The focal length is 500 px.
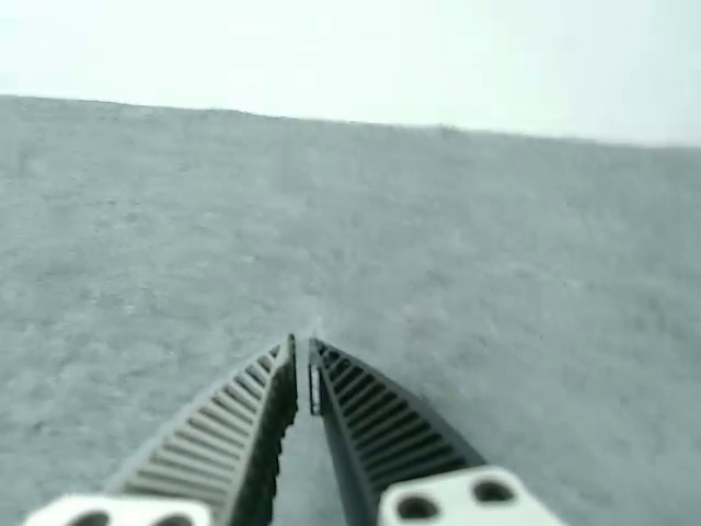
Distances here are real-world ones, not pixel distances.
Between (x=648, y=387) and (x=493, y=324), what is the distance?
78mm

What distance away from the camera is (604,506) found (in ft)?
0.658

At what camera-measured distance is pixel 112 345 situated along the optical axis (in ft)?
0.672

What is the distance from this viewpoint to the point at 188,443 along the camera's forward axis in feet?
0.286

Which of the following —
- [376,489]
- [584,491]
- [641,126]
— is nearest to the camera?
[376,489]

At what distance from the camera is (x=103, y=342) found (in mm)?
205

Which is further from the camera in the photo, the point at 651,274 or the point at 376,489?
the point at 651,274

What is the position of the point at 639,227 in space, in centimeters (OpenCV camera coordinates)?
(17.5, -1.7, 29.1)

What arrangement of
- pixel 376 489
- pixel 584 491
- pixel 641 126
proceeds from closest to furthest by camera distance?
1. pixel 376 489
2. pixel 584 491
3. pixel 641 126

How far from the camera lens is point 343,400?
0.100 m

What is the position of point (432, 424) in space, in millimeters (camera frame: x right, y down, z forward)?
(17, 30, 90)

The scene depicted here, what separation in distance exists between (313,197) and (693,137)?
0.264 meters

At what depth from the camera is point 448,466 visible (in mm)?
81

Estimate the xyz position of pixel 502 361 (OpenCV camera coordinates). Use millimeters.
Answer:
(74, 47, 226)

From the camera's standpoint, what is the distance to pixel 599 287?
260 millimetres

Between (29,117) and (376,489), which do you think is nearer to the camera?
(376,489)

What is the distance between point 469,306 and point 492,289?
17 millimetres

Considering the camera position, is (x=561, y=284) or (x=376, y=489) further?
(x=561, y=284)

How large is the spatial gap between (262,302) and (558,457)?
0.142 metres

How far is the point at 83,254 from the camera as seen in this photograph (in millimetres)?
225

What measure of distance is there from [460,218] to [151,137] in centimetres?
17.2

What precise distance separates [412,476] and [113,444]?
14.6 cm

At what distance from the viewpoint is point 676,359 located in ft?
0.807
